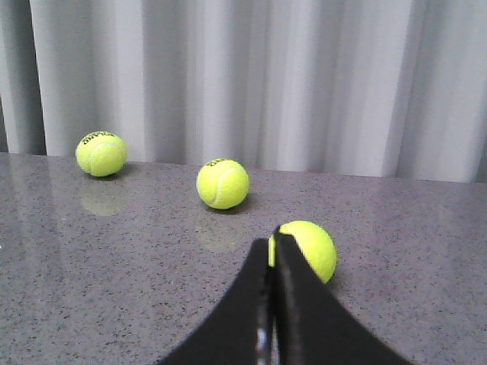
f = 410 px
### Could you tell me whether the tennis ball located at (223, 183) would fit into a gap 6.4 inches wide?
yes

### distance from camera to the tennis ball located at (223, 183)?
Depth: 20.2 inches.

